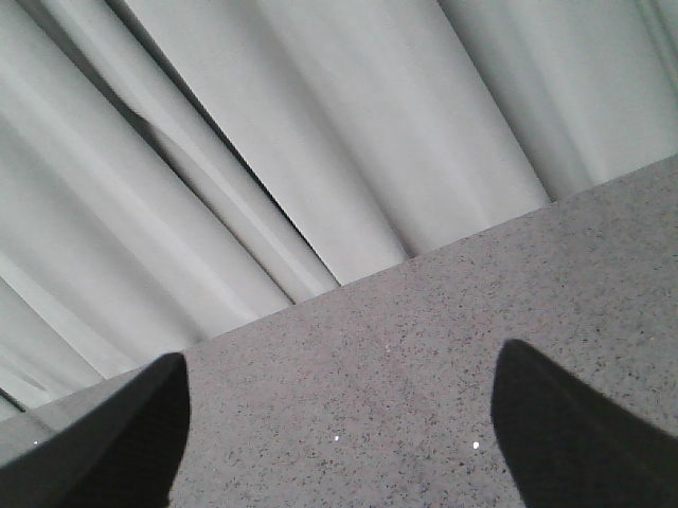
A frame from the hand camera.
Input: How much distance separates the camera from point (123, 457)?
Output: 3.2 inches.
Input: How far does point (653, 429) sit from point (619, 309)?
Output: 13.9 inches.
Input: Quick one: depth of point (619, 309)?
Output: 15.4 inches.
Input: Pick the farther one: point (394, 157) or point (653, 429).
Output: Point (394, 157).
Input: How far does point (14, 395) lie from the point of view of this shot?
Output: 36.4 inches.
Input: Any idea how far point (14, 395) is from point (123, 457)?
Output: 40.6 inches.
